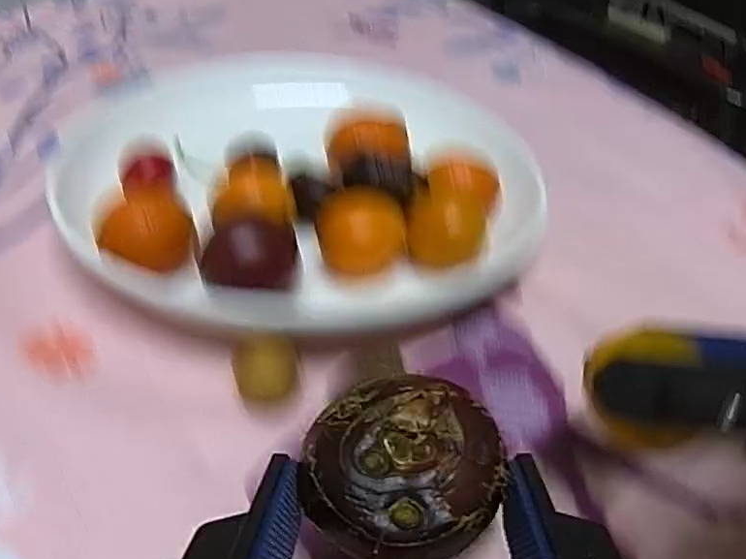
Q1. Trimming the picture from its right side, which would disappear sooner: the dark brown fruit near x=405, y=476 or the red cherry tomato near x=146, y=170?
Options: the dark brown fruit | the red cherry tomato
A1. the dark brown fruit

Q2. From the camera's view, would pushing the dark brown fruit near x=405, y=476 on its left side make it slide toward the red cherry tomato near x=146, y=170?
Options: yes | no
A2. no

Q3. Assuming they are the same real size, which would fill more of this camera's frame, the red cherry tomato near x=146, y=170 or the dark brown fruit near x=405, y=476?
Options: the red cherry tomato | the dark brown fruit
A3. the dark brown fruit

